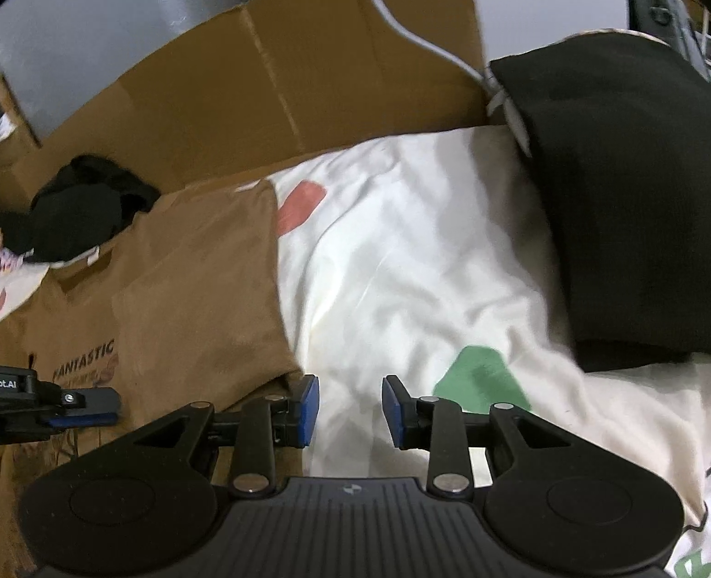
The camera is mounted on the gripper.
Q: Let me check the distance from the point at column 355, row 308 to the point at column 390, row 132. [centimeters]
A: 26.0 centimeters.
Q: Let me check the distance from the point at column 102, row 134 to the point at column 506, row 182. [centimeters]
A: 58.7 centimeters.
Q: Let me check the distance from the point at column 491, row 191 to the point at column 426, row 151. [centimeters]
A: 7.9 centimeters.
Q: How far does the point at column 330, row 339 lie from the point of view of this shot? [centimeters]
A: 20.9 centimeters.
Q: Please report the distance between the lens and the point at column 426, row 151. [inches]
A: 11.6 inches.
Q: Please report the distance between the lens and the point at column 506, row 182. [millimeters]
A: 250 millimeters.
